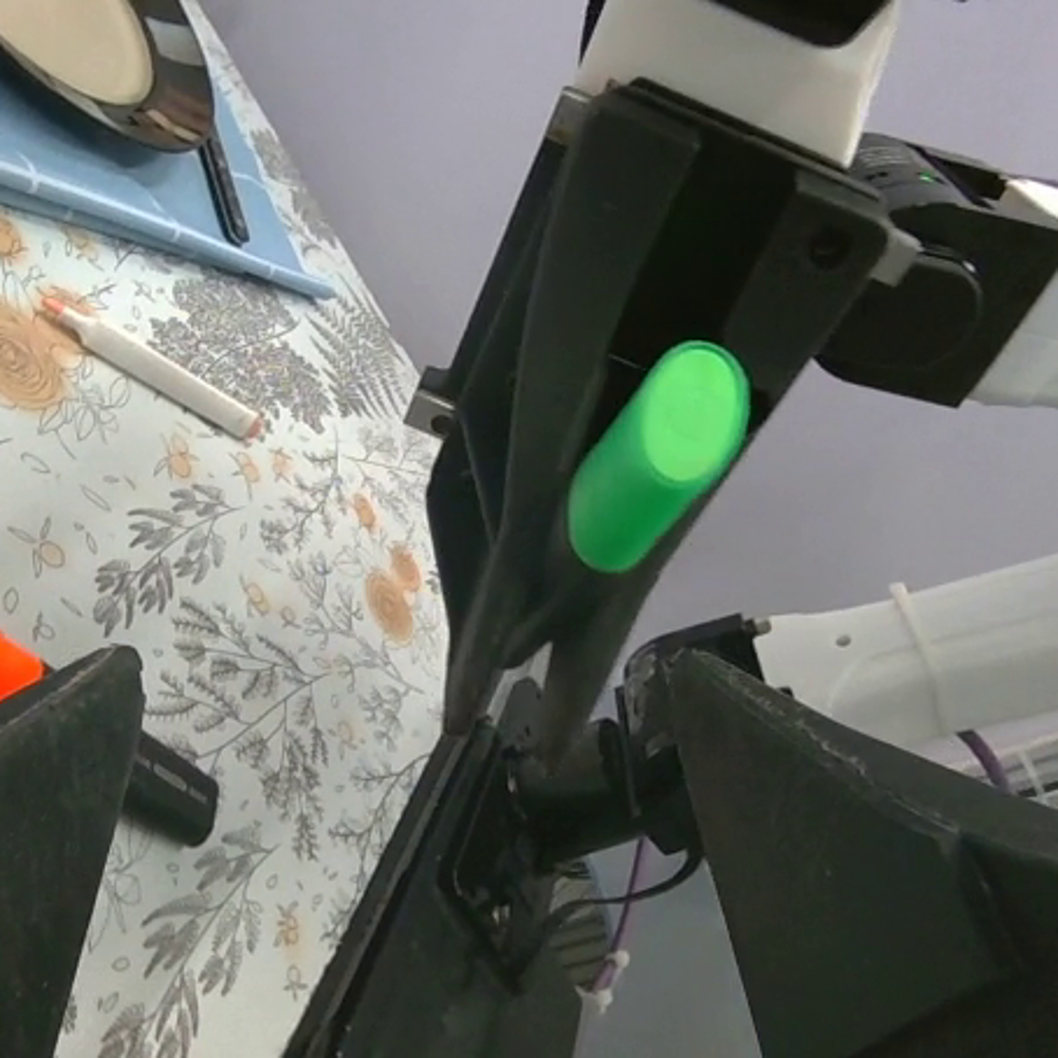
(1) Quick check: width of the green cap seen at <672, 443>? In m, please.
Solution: 0.017 m
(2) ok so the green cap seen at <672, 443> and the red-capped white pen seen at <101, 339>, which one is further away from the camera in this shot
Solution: the red-capped white pen
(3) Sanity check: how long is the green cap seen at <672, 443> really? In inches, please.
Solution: 1.5 in
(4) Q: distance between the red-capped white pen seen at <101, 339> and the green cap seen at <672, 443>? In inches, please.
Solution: 10.9 in
